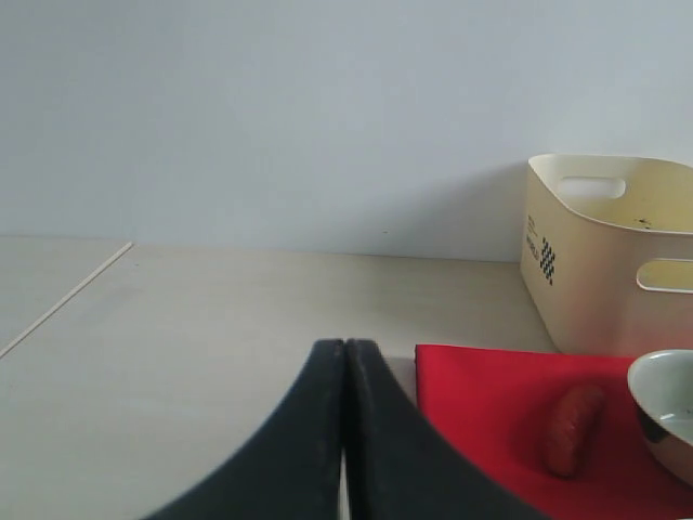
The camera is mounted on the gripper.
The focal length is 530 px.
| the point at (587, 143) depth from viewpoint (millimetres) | 610 |
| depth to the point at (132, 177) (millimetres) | 679 |
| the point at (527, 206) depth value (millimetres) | 595 |
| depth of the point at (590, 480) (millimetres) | 337 |
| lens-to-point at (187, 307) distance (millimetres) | 565 |
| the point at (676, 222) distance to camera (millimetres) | 588 |
